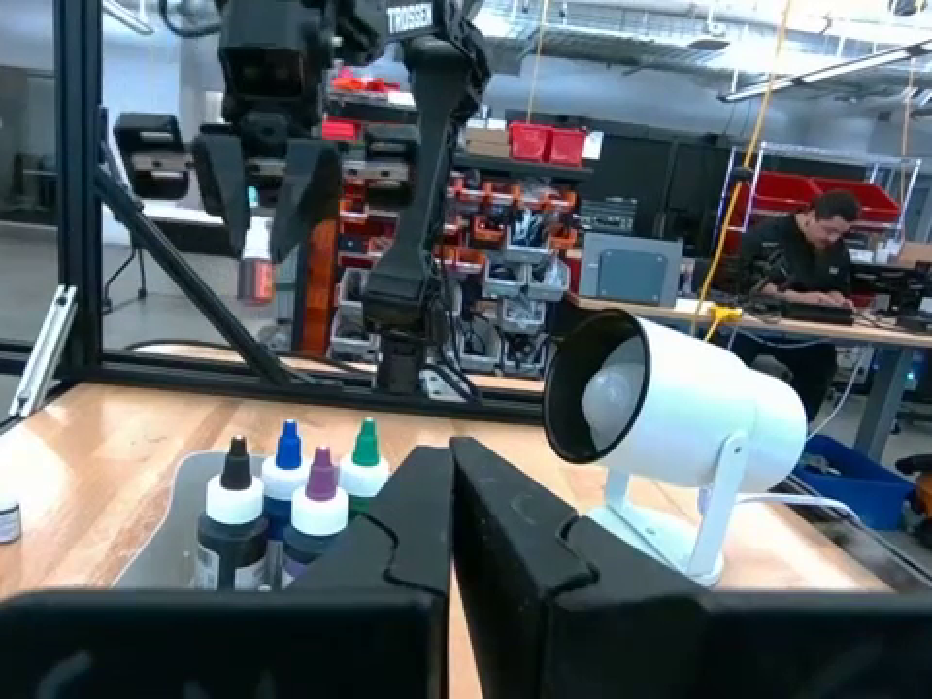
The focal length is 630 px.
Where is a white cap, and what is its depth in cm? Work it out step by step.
Pixel: (235, 505)
Edges: (206, 499), (261, 499)
Size in pixels = 261 - 206 = 55 px
Physical size ≈ 2.7 cm
Distance from the camera = focal length × physical size / size in pixels = 630 × 2.7 / 55 = 30.9 cm
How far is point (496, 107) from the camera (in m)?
4.714
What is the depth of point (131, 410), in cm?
64.2
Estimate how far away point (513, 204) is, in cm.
218.4
